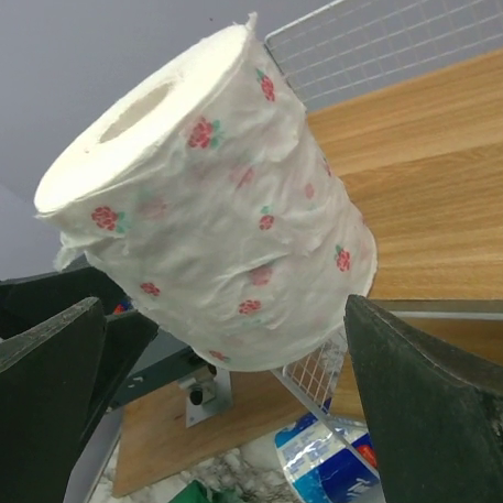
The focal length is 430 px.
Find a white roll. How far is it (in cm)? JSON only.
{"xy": [199, 194], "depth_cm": 14.0}
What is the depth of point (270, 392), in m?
0.710
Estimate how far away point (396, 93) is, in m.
0.298
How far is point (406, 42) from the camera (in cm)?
29.2
